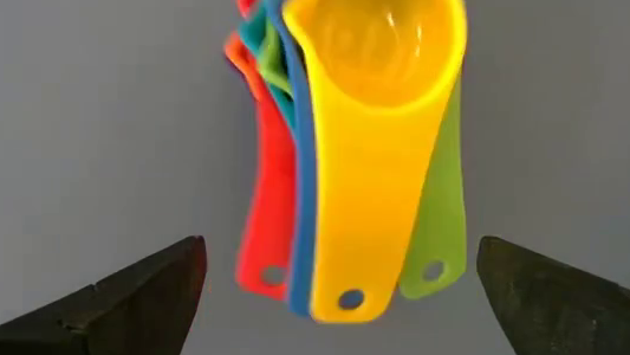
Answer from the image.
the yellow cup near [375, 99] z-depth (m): 0.12
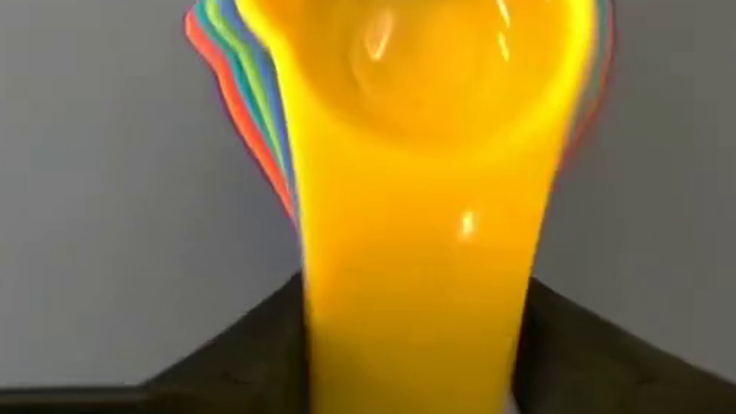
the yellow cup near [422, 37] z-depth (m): 0.09
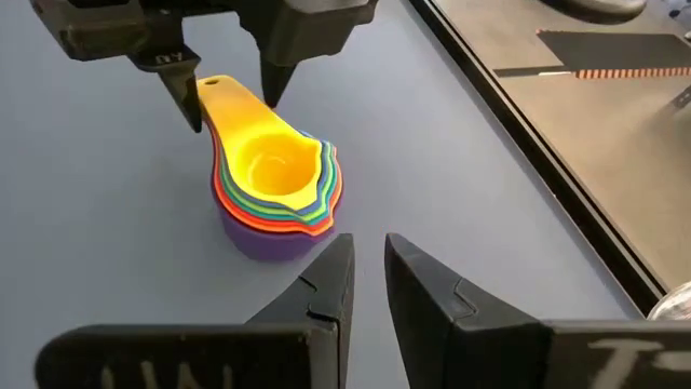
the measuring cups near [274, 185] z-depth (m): 0.21
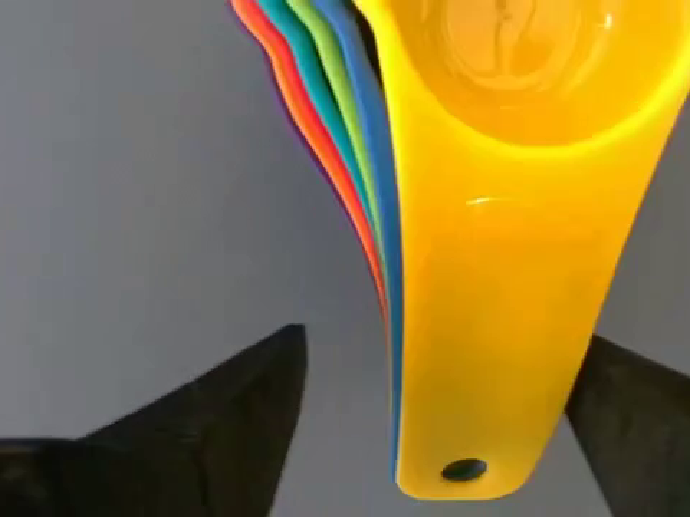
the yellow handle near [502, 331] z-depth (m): 0.08
